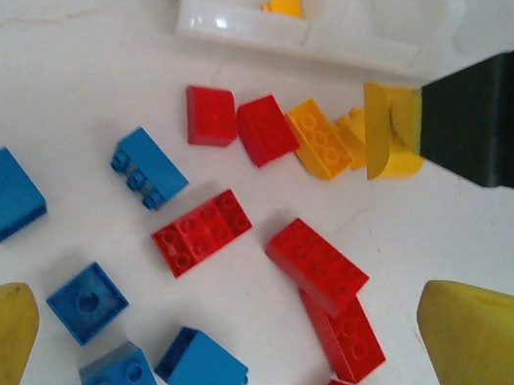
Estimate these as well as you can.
The sideways direction that takes the gripper toward the lego located at x=138, y=157 is left.
Along the image's vertical axis, the white translucent plastic tray located at x=422, y=2 is displaced from the lego located at x=138, y=157 in this direction: up.
Best lateral move for the gripper to clear the white translucent plastic tray located at x=422, y=2: left.
